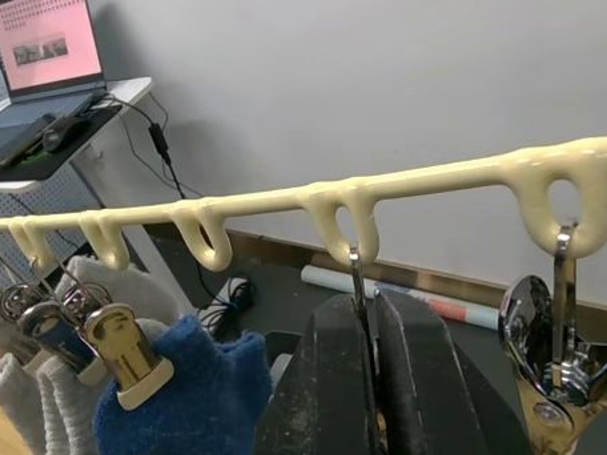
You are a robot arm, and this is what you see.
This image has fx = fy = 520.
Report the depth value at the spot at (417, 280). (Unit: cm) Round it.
116 cm.
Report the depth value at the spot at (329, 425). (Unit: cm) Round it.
6 cm.
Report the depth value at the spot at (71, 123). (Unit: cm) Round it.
97 cm.
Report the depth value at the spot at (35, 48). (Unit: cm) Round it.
114 cm.
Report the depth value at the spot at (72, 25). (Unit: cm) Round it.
107 cm.
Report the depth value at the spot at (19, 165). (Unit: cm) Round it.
94 cm.
